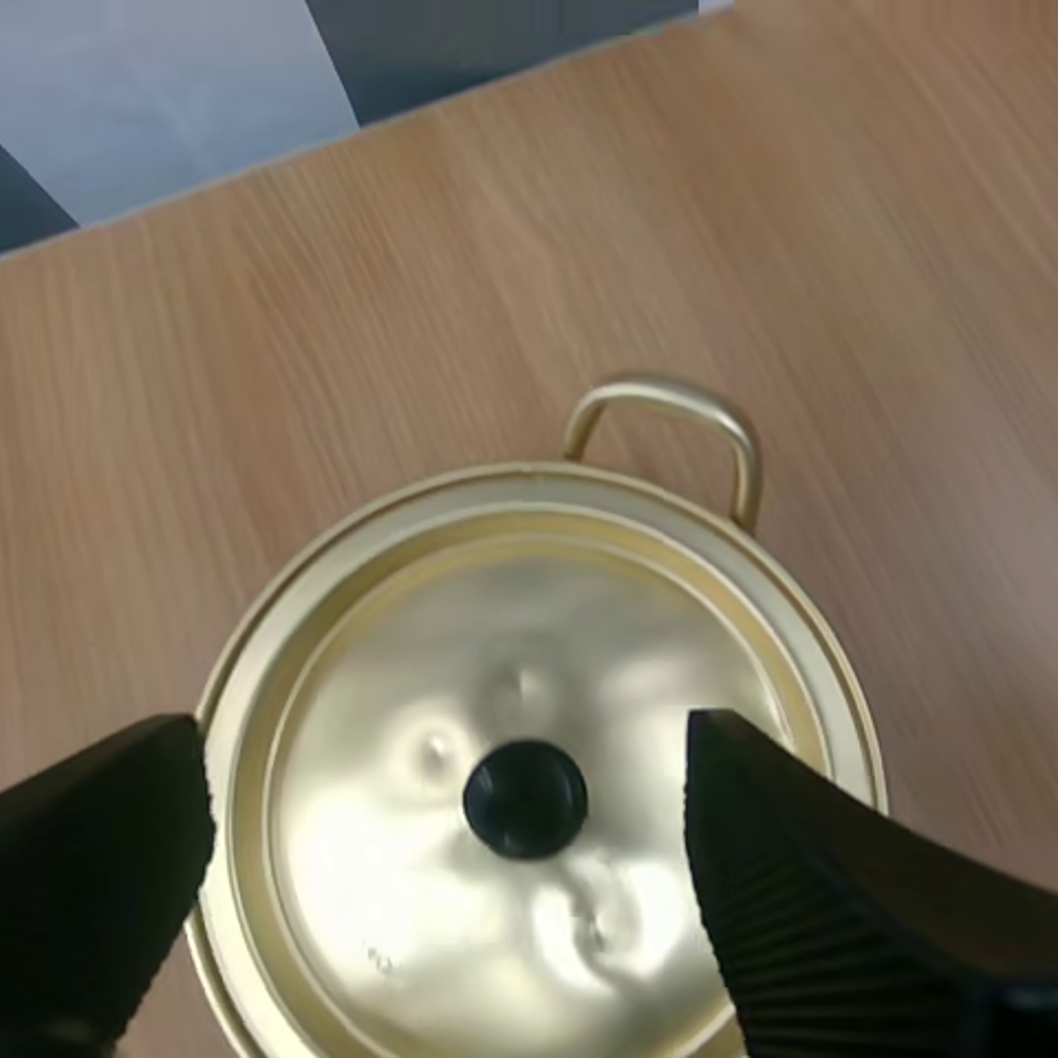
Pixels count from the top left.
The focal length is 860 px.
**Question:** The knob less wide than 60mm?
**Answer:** yes

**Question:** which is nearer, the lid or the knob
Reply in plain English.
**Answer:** Should be the knob.

